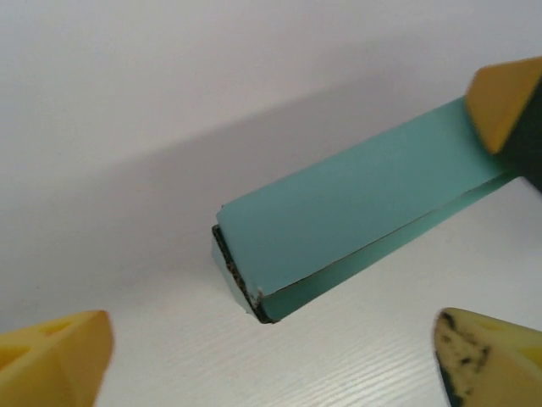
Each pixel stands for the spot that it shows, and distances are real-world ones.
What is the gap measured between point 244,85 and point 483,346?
217mm

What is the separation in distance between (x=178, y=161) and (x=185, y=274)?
7.4 centimetres

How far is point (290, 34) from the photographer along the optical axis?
25.7 cm

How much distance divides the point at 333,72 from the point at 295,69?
0.099 feet

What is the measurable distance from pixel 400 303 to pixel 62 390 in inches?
8.14

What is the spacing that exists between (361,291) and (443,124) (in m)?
0.127

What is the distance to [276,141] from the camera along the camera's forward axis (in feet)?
0.778

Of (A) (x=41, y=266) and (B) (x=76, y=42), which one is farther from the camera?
(B) (x=76, y=42)

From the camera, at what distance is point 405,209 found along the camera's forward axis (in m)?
0.125

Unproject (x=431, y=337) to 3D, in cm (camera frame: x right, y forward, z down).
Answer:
(11.2, 22.5, 9.1)

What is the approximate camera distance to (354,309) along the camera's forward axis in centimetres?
22.1

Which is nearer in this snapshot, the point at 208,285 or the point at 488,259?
the point at 208,285

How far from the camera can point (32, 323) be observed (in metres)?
0.191

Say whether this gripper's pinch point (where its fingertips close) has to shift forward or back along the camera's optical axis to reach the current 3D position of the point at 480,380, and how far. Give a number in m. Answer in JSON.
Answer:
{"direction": "back", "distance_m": 0.020}

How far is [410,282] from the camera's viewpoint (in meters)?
0.231

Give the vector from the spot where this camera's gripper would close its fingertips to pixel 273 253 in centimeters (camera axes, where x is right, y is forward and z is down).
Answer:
(0.0, 2.1, -1.7)

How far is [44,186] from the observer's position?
0.678 ft

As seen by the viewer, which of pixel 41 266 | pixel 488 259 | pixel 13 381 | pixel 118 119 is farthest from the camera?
pixel 488 259

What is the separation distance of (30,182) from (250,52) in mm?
174

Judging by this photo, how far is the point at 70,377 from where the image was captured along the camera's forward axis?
7.7cm

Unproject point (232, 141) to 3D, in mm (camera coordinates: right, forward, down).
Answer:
(-25, 232, -43)

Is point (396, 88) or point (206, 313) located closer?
point (206, 313)

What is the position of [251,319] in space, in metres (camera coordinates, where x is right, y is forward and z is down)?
(-0.010, 0.210, 0.073)

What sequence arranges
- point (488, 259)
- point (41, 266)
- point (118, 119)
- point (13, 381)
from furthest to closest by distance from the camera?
point (488, 259) → point (118, 119) → point (41, 266) → point (13, 381)

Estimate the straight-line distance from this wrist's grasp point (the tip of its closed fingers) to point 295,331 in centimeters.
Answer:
13.0

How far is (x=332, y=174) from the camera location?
0.411 ft

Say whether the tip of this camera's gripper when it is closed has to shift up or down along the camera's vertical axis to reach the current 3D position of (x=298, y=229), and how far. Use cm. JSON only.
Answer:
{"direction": "up", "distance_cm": 2.5}
